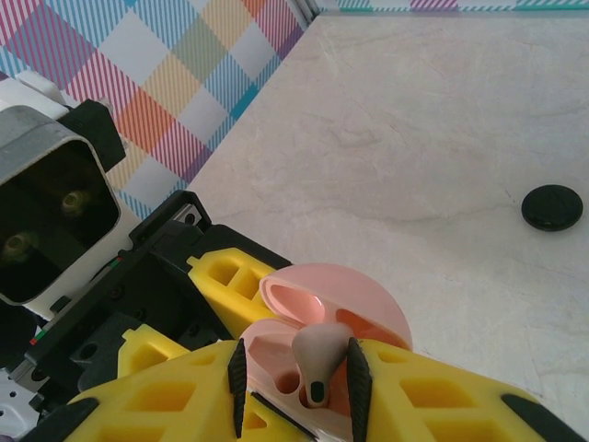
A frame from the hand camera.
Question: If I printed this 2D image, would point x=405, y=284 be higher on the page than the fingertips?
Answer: Yes

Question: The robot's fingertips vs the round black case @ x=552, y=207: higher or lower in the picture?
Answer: Lower

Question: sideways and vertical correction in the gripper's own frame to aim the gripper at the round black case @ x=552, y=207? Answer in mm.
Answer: Right: 254 mm and down: 69 mm

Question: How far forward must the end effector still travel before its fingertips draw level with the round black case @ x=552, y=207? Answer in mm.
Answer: About 254 mm

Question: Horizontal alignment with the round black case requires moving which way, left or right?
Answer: Right

